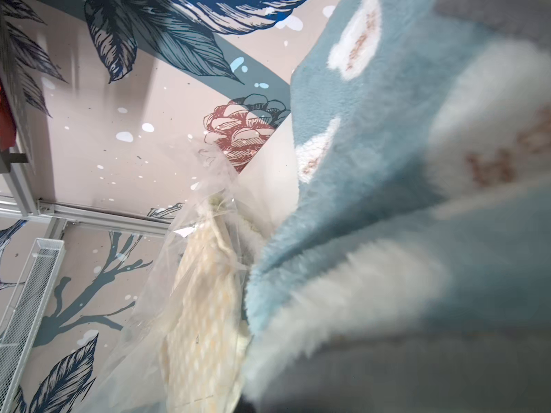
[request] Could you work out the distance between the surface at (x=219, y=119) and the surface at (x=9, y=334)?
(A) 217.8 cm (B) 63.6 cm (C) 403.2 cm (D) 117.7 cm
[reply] B
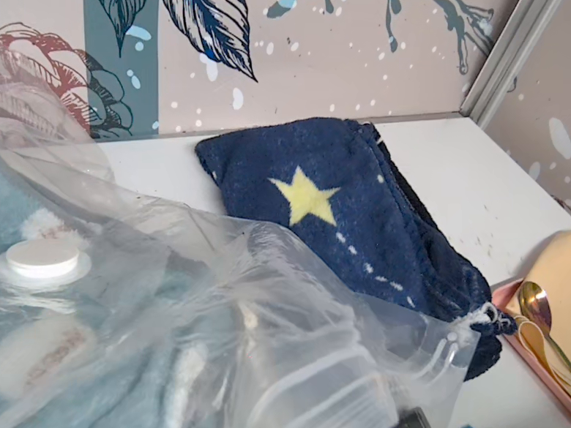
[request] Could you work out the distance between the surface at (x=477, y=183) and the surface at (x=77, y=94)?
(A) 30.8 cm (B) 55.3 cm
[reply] B
